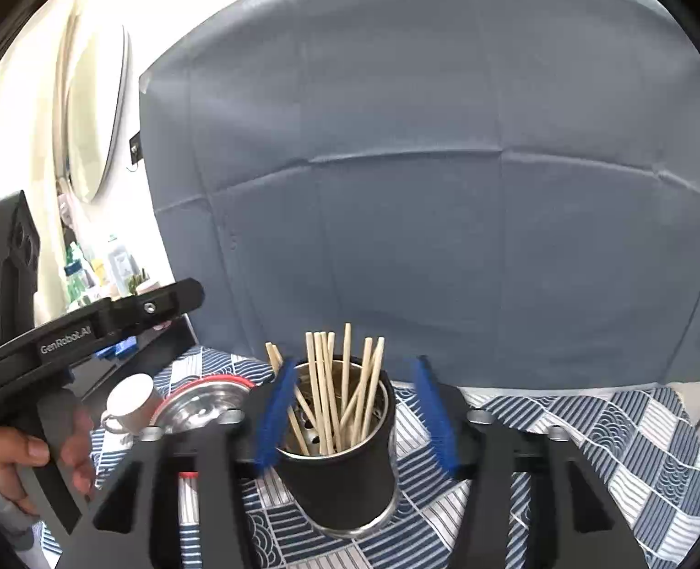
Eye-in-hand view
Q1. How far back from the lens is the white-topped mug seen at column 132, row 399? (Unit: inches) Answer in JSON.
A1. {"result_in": 12.3}

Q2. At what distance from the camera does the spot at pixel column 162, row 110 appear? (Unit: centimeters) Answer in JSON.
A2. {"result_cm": 34.6}

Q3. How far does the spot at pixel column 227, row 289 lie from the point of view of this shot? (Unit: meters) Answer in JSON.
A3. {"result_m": 0.450}

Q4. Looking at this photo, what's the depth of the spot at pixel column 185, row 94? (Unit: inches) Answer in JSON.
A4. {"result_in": 12.5}

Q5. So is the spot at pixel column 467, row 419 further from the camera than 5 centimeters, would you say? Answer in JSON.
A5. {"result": true}

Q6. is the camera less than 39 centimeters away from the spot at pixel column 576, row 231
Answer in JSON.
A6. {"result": true}

